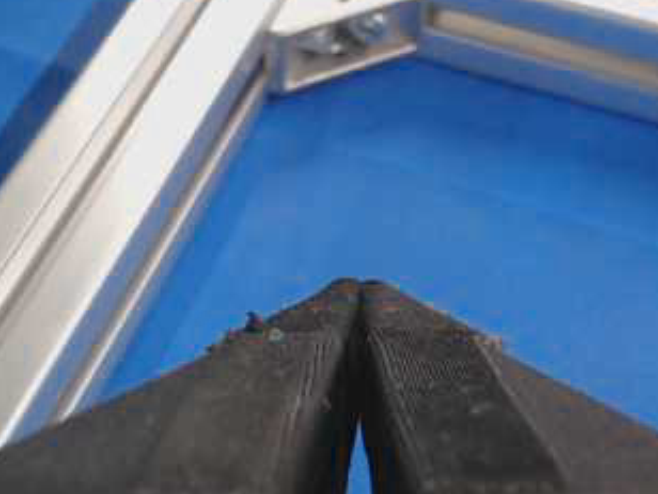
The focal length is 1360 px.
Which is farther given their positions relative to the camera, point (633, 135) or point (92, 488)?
point (633, 135)

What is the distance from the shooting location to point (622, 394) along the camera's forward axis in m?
0.258

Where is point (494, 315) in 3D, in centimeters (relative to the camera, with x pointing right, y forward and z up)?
(3.3, 27.0, -1.4)

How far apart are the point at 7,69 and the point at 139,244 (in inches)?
3.19

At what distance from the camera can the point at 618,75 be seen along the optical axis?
0.990 ft

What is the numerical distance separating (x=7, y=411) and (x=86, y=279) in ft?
0.098

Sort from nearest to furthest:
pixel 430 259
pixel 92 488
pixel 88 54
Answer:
pixel 92 488 < pixel 430 259 < pixel 88 54

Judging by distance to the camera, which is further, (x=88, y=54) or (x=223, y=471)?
(x=88, y=54)

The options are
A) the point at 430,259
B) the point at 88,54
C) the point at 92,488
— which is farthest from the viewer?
the point at 88,54

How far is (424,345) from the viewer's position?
4.79 inches

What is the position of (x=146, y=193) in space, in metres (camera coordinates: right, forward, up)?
(-0.034, 0.254, 0.010)

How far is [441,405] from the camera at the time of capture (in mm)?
100

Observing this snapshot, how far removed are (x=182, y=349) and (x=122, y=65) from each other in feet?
0.200

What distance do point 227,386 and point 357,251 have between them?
17.3 cm

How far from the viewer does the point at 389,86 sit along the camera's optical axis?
31.3cm

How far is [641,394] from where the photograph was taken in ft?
0.849

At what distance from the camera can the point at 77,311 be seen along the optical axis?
0.767ft

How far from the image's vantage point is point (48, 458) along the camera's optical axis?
87 mm

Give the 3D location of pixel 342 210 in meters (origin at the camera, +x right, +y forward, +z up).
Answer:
(0.003, 0.287, 0.008)

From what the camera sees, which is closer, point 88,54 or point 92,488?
point 92,488

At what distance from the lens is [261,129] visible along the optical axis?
302mm

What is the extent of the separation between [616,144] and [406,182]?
49 mm
